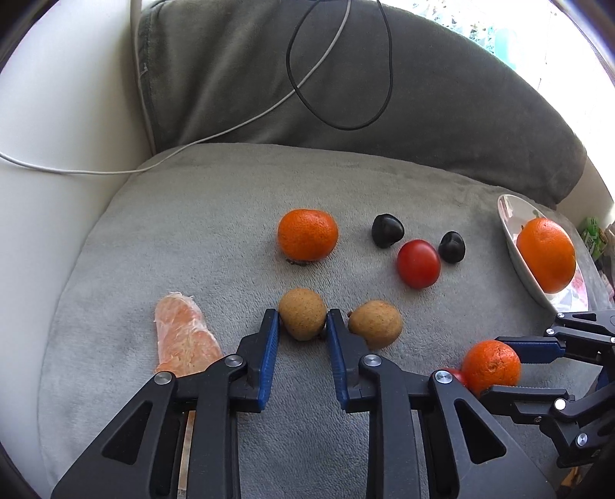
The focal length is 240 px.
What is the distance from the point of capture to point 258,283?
13.7 centimetres

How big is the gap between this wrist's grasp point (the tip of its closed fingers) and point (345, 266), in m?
0.044

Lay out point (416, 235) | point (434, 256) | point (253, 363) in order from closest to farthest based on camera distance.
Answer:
1. point (253, 363)
2. point (434, 256)
3. point (416, 235)

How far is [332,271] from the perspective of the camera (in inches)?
5.80

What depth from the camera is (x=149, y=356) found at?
0.099 metres

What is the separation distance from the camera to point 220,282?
0.440 feet

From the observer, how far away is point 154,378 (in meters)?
0.063

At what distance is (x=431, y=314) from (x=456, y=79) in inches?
10.59

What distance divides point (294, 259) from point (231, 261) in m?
0.039

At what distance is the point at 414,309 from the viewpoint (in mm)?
135

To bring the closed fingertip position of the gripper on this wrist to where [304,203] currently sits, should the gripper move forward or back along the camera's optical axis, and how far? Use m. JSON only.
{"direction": "forward", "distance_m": 0.052}

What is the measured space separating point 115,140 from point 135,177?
0.050 metres

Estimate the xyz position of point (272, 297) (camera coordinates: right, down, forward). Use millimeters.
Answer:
(-17, 24, 131)

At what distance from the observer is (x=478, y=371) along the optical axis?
0.284 ft

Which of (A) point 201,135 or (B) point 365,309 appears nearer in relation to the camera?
(B) point 365,309

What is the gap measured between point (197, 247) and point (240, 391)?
10.7 cm

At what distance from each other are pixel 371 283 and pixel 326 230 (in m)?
0.044

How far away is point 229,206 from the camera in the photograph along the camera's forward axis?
17.3 cm

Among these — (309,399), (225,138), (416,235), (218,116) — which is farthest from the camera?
(225,138)

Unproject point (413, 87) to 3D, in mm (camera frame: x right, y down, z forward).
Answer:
(125, -189, 194)

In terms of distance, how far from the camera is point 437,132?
0.782 ft

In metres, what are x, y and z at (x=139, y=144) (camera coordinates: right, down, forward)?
(-0.195, -0.133, 0.210)

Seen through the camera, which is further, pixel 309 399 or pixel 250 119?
pixel 250 119

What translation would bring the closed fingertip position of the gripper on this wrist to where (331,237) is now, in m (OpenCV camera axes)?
(0.017, -0.046, 0.007)

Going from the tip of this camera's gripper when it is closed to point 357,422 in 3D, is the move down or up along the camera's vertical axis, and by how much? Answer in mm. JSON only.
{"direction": "down", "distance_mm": 46}

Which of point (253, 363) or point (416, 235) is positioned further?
point (416, 235)

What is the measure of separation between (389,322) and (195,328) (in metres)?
0.093
